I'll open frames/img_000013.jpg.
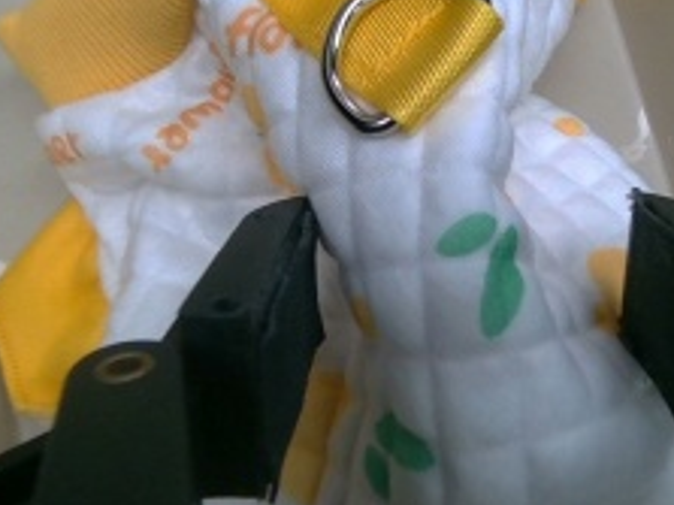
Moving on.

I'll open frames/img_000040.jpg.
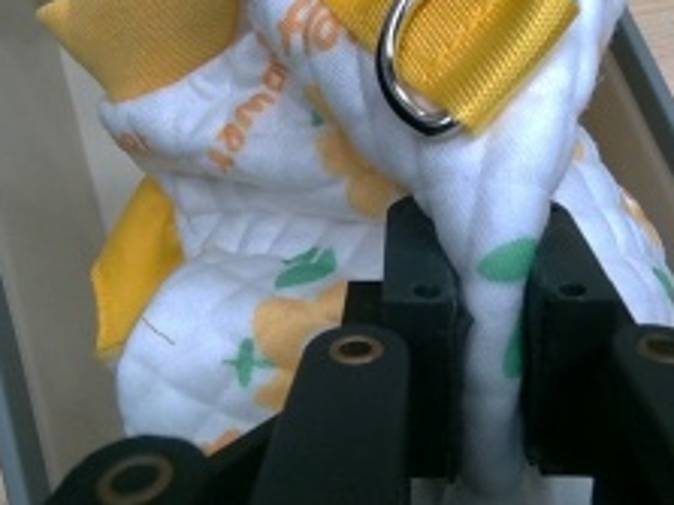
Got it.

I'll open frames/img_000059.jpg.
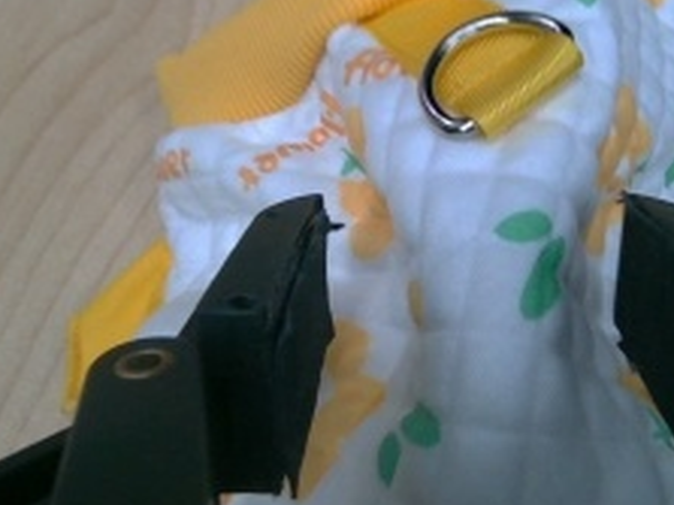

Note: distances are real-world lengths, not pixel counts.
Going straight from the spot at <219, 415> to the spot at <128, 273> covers 110 mm.
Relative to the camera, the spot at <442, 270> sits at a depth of 85 mm.
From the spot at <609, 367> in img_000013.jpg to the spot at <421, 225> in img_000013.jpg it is 27 mm.
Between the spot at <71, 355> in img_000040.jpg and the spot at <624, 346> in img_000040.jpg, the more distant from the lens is the spot at <71, 355> in img_000040.jpg.
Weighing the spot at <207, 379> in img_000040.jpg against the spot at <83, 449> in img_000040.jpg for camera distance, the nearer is the spot at <207, 379> in img_000040.jpg.
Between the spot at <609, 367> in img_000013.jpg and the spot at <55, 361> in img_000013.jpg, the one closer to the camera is the spot at <609, 367> in img_000013.jpg.
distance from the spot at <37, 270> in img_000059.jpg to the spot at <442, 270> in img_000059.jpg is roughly 131 mm
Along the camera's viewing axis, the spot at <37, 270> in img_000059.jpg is 180 mm out.
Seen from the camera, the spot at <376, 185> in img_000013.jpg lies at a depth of 84 mm.
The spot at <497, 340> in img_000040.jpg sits 85 mm from the camera.
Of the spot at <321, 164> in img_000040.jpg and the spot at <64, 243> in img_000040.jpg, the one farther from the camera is the spot at <64, 243> in img_000040.jpg.
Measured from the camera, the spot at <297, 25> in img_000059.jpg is 138 mm away.
